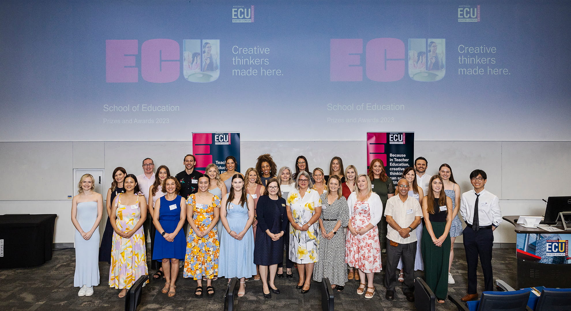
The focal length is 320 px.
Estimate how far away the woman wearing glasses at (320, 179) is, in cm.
452.7
